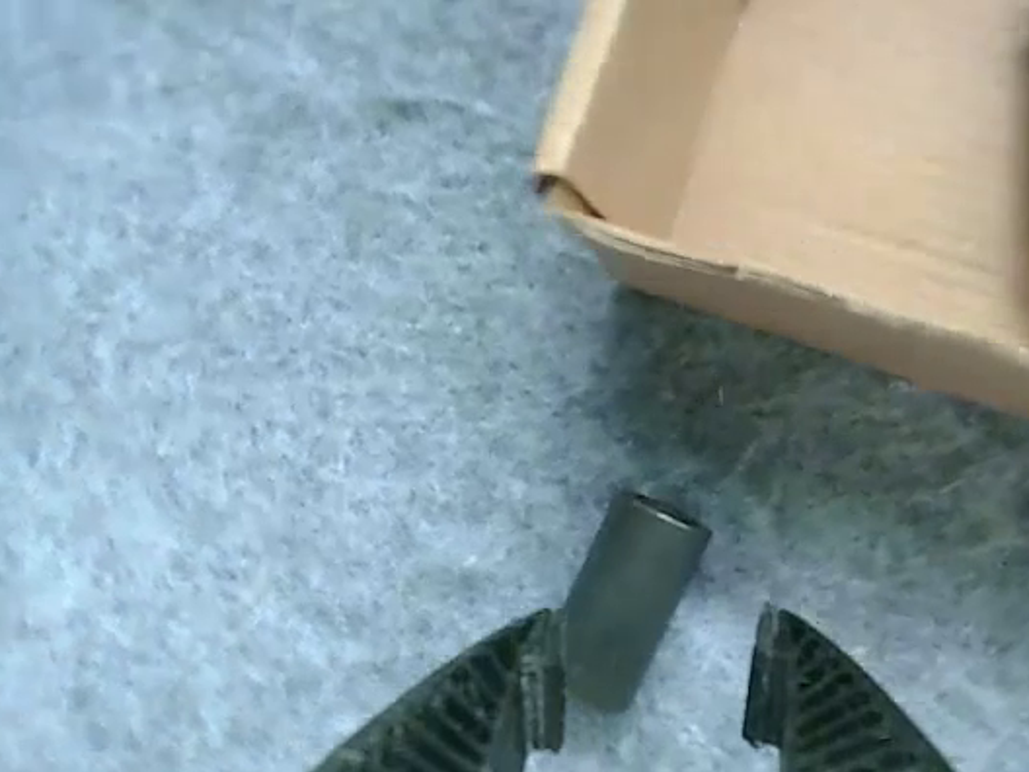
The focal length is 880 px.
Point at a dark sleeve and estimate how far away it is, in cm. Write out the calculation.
Location: (632, 597)
Edge pixels: (579, 698), (668, 505)
Apparent span = sqrt((668 - 579)^2 + (698 - 505)^2) = 213 px
Real span: about 3.6 cm
Distance from the camera = focal length * real span / apparent span = 880 * 3.6 / 213 = 14.9 cm
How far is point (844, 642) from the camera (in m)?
0.15
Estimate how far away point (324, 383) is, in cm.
17.4
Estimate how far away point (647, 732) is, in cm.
15.8
